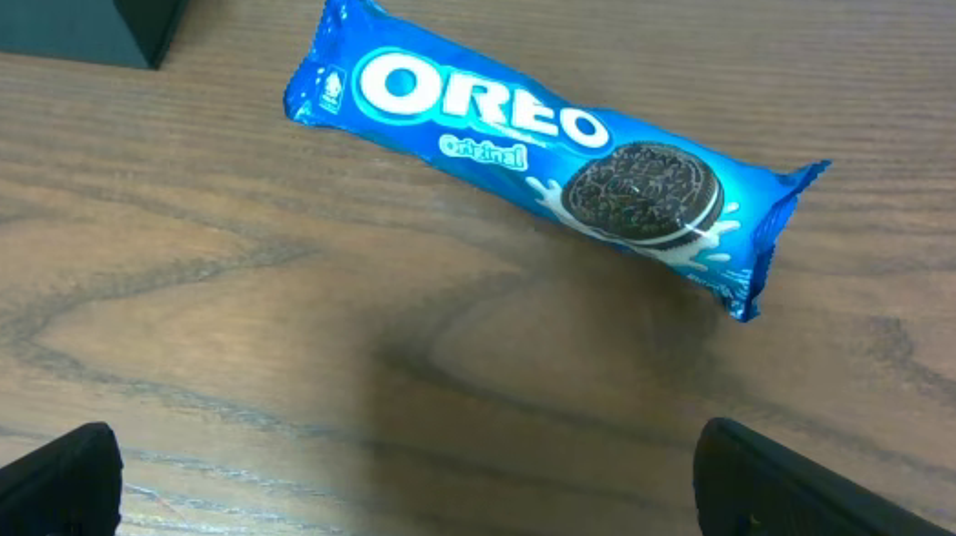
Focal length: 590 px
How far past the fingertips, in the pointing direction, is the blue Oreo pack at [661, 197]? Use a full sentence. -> Along where the gripper points, the separation between its tips and the blue Oreo pack at [661, 197] is 0.104 m.
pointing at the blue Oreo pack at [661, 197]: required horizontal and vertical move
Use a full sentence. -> Depth aside, aligning with the blue Oreo pack at [661, 197] needs a move of 0.082 m right and 0.009 m up.
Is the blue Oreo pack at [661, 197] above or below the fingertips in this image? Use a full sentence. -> The blue Oreo pack at [661, 197] appears above the fingertips in the image.
